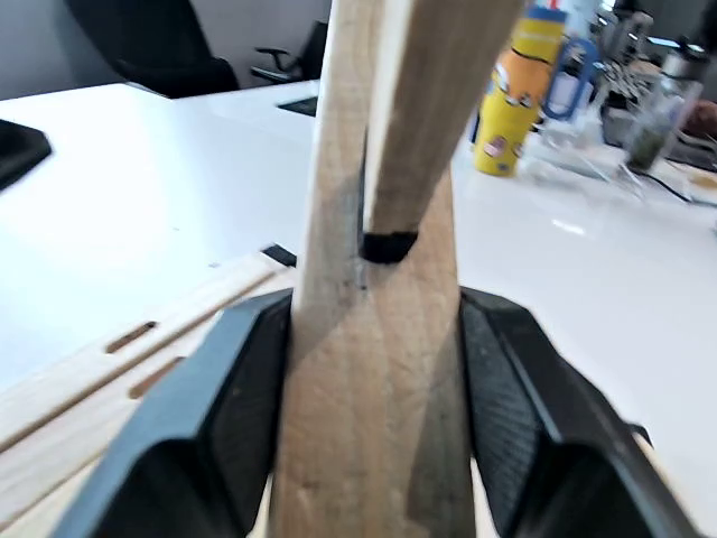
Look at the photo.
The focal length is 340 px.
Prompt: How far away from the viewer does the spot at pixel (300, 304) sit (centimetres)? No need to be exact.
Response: Roughly 8 centimetres.

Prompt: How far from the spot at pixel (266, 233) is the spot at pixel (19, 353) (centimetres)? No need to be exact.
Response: I get 20 centimetres.

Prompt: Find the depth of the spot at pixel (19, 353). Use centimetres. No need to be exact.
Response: The depth is 21 centimetres.

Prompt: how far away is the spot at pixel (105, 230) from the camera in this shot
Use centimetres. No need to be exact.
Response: That's 33 centimetres.

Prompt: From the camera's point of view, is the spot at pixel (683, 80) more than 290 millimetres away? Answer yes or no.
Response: yes

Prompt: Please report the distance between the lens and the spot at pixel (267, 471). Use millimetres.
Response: 72 millimetres or so.

